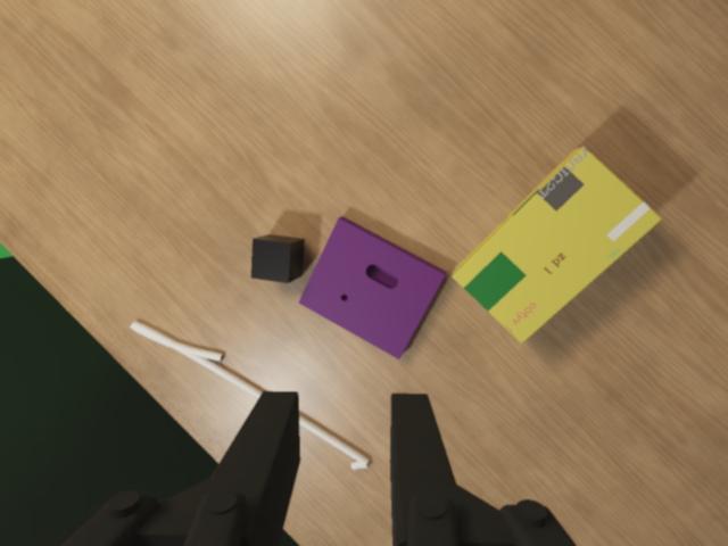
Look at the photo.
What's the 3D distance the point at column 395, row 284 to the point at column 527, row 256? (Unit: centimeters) 10.6
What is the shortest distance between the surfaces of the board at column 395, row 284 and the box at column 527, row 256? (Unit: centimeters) 0.7
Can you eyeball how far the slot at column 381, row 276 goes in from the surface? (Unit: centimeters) 0.9
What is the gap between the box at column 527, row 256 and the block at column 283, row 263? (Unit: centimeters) 12.1
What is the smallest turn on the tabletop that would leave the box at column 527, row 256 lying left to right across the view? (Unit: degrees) 48
